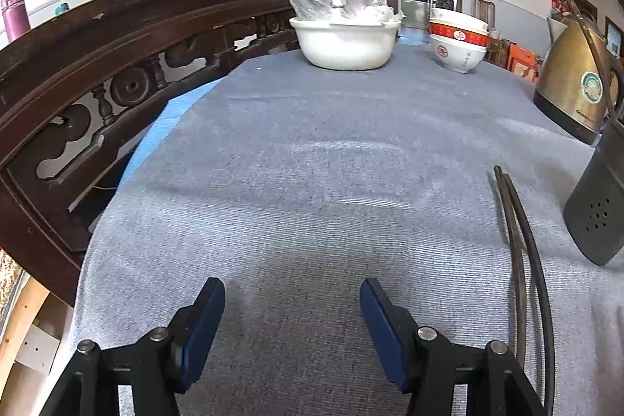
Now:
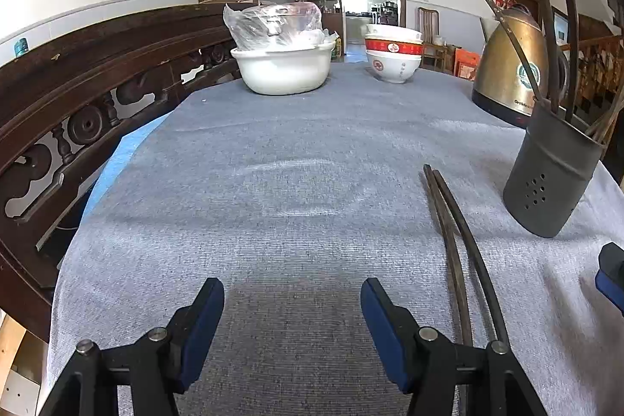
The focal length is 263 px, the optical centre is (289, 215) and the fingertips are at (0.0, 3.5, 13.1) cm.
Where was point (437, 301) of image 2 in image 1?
[497, 319]
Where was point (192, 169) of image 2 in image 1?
[244, 139]
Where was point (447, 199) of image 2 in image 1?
[516, 207]
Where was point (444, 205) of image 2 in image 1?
[513, 214]
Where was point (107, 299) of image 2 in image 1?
[141, 277]
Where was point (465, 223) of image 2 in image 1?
[532, 237]
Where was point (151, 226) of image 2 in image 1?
[197, 199]
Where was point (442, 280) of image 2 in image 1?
[504, 296]
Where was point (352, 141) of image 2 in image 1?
[418, 128]
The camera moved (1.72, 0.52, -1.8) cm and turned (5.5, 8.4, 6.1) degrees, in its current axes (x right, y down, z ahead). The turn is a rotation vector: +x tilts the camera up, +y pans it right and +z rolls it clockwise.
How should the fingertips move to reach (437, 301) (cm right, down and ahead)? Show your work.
Same point in image 1: (497, 319)
Lens distortion: too large to triangulate
Depth ≈ 12.7 cm
Right of the camera ≈ 8.4 cm
Down from the camera ≈ 4.9 cm
From the fingertips = (right, down, depth) − fingertips = (8.4, 4.9, 12.7) − (0.0, 3.5, 13.1) = (8.4, 1.4, -0.4) cm
Between the fingers? no
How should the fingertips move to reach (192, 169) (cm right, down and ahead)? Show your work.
Same point in image 1: (244, 139)
Lens distortion: small
Without the rotation = (244, 139) rotated by (-5.5, -8.4, -6.1) degrees = (198, 171)
Shift in x = 198 − 192 = 6 px, too small to triangulate
Depth ≈ 24.7 cm
Right of the camera ≈ -9.8 cm
Down from the camera ≈ -4.6 cm
From the fingertips = (right, down, depth) − fingertips = (-9.8, -4.6, 24.7) − (0.0, 3.5, 13.1) = (-9.8, -8.1, 11.6) cm
Between the fingers? no
